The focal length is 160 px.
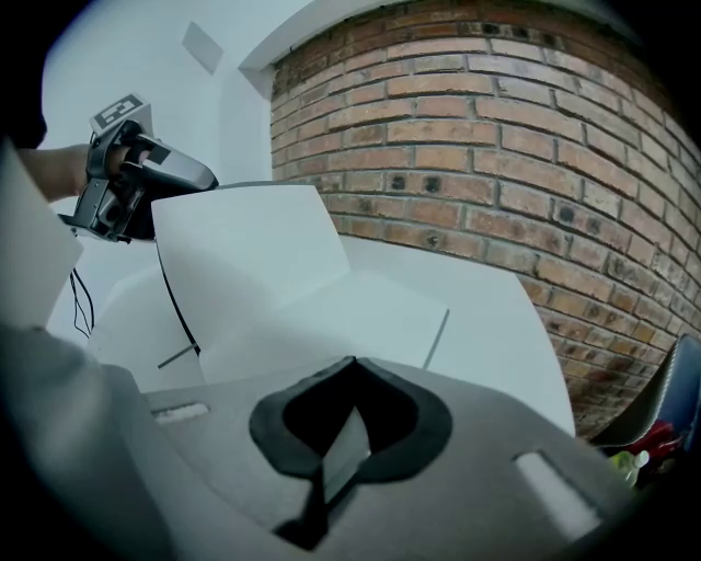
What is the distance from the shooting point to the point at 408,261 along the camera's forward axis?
0.314m

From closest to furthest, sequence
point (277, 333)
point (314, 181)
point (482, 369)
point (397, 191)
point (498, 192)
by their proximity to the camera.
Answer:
point (482, 369)
point (277, 333)
point (498, 192)
point (397, 191)
point (314, 181)

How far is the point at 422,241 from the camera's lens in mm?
371

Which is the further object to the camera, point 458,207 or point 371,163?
point 371,163

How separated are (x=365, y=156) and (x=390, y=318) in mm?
392

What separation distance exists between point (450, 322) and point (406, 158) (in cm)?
34.7

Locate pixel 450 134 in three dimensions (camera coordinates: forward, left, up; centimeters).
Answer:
(24.6, -19.5, 28.5)

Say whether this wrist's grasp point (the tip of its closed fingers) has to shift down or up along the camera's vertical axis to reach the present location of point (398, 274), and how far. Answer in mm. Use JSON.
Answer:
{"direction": "up", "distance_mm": 55}

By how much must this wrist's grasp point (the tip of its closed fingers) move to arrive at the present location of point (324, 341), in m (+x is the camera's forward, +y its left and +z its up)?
(0.033, 0.018, -0.005)

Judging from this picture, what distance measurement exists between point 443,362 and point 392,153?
1.334ft

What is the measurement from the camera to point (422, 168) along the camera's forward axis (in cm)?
30.7

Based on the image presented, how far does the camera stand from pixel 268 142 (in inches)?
19.94

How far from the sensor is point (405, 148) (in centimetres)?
30.6

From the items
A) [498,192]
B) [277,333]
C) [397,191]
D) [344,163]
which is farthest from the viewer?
[344,163]

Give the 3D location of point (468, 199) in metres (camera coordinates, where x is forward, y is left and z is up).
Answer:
(0.282, -0.232, 0.154)

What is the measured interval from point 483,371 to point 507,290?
0.190m

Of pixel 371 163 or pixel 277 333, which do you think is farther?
pixel 371 163

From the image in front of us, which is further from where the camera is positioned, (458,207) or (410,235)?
(410,235)

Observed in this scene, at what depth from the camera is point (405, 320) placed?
0.164 m

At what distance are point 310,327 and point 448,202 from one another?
351 mm

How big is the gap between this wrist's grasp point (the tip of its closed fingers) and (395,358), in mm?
53

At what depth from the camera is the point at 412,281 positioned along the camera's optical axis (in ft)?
0.795

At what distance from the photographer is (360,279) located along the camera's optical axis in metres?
0.242

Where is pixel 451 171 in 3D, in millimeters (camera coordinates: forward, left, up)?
(278, -200, 213)

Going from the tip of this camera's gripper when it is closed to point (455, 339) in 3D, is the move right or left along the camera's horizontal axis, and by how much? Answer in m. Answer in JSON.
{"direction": "right", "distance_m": 0.105}

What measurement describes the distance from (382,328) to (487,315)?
0.137 m

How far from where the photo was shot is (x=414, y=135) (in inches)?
11.17
